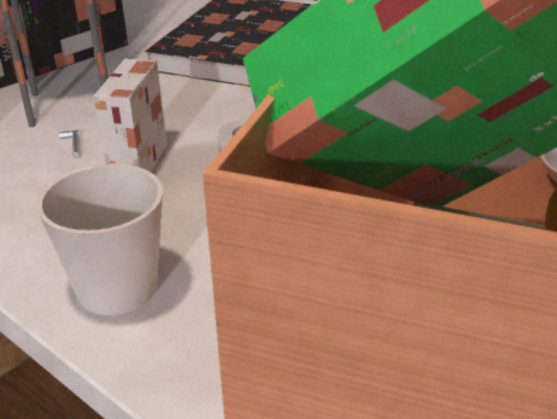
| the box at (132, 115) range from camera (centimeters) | 58.3 |
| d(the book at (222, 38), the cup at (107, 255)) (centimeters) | 42.8 |
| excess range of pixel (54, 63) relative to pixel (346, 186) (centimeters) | 23.9 |
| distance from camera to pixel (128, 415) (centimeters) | 43.3 |
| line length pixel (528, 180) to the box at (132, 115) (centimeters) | 32.5 |
